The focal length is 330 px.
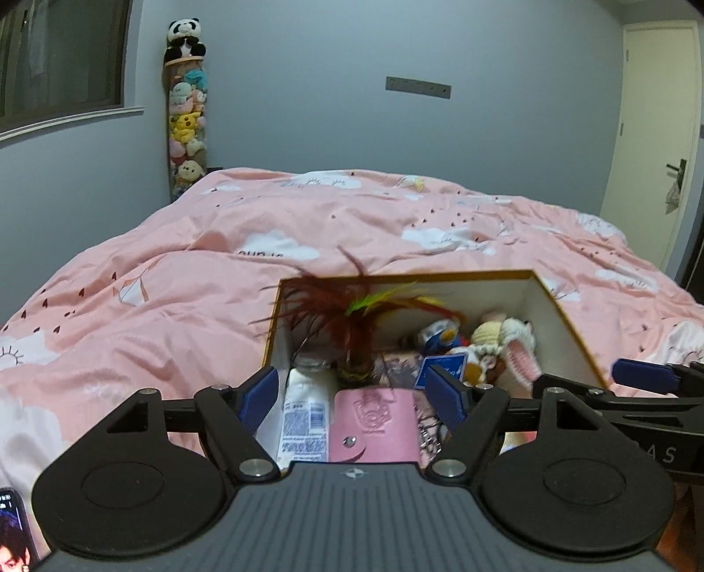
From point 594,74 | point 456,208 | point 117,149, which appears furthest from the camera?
point 594,74

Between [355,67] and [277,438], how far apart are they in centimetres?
215.2

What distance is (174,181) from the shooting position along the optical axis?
6.352 feet

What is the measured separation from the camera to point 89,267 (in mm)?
457

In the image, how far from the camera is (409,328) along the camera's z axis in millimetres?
395

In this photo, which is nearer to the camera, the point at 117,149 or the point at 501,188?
the point at 117,149

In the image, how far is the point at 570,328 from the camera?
27.5 cm

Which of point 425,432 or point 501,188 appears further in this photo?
point 501,188

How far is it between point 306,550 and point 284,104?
2.262m

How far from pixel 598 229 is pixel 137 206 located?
7.665 ft

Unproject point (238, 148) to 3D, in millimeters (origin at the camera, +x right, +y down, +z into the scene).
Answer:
(-788, -993, 1998)

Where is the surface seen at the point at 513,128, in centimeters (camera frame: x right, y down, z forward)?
(111.2, -115.0, 188.2)

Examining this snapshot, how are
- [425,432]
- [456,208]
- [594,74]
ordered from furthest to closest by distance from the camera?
[594,74]
[456,208]
[425,432]

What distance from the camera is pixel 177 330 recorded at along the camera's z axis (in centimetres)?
29.5

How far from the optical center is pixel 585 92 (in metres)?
1.641

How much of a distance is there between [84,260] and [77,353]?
16.02 inches

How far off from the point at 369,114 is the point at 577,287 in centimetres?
176.7

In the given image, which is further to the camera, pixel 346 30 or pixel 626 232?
pixel 626 232

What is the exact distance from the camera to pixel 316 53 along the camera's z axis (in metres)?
1.683

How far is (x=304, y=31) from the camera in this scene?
1596 millimetres

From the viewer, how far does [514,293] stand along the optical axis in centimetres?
36.8

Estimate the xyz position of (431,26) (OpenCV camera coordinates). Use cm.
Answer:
(50.4, -173.3, 156.5)

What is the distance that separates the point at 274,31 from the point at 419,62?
3.193 feet
